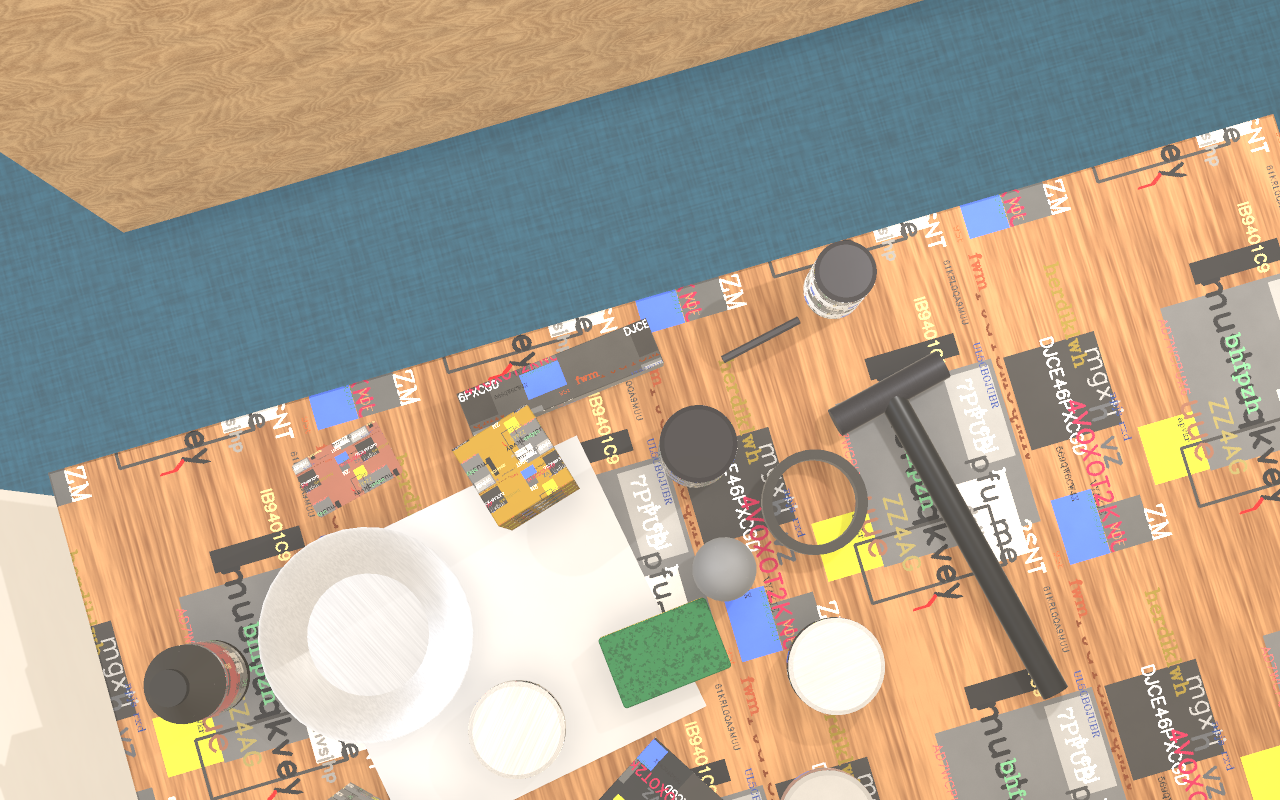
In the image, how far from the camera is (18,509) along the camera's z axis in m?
2.19

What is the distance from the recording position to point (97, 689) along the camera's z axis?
2286 millimetres

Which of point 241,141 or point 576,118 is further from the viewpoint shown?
point 576,118

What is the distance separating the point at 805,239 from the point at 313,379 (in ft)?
2.08

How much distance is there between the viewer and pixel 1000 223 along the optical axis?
6.729 feet

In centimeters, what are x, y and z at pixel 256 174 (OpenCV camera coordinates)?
(-45.8, -26.9, 270.6)

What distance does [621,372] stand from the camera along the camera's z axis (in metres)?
2.00

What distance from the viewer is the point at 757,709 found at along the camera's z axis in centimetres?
201.8

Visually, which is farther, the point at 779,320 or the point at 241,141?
the point at 241,141

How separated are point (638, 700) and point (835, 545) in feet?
0.72

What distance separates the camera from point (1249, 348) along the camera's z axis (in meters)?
2.04

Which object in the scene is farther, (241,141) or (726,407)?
(241,141)

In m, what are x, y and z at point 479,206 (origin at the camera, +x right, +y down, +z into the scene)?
(-0.199, -0.240, 2.814)

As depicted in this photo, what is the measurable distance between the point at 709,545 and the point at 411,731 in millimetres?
309

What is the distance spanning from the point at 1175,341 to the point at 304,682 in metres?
0.84

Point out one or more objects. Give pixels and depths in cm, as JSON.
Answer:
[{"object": "plate", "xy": [366, 635], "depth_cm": 201.6}, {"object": "bottle", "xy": [196, 681], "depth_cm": 185.3}]

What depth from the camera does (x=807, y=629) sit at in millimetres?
1992

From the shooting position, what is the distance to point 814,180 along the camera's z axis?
110.91 inches
